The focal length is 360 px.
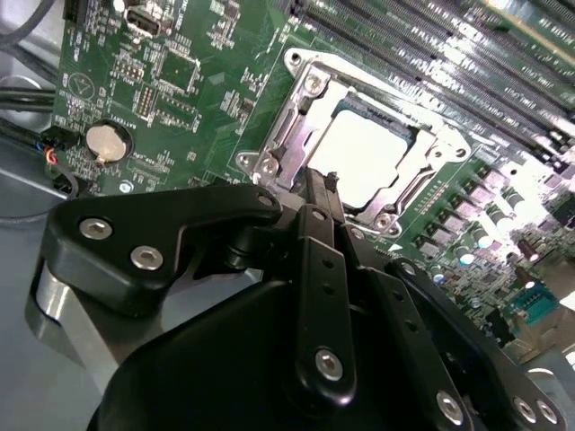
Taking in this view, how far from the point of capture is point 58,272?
7.0cm

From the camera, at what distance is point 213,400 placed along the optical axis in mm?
57

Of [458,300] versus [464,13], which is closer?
[464,13]

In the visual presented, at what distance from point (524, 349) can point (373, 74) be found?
0.19 meters

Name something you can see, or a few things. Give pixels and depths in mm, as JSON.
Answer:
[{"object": "cpu cover", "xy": [305, 118], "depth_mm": 165}]

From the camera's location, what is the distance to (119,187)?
0.20 meters

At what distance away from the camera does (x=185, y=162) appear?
18.9cm

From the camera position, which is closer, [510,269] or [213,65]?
[213,65]

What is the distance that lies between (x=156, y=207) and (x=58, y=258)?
25 mm

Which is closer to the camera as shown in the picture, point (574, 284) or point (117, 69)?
point (117, 69)

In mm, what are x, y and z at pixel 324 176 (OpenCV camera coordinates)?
(17, -17, 161)

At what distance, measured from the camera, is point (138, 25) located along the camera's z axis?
0.14 meters

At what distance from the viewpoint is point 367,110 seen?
16.5cm

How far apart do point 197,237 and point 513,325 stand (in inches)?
8.84

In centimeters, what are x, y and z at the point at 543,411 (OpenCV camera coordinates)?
(5.9, 4.5, 8.1)

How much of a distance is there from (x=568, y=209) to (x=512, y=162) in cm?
4.4

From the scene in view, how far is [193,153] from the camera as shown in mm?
185

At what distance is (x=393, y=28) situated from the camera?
0.15m
